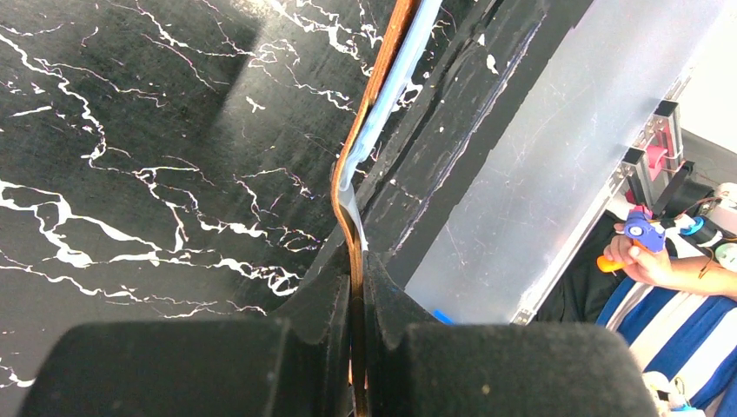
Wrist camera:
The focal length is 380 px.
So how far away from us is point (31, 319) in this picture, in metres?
0.250m
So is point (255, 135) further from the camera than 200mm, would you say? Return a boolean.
true
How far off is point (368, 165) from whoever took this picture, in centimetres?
36.5cm
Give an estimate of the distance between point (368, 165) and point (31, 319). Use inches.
11.1in
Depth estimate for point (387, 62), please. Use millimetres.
103mm
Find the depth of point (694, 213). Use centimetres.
85.8cm
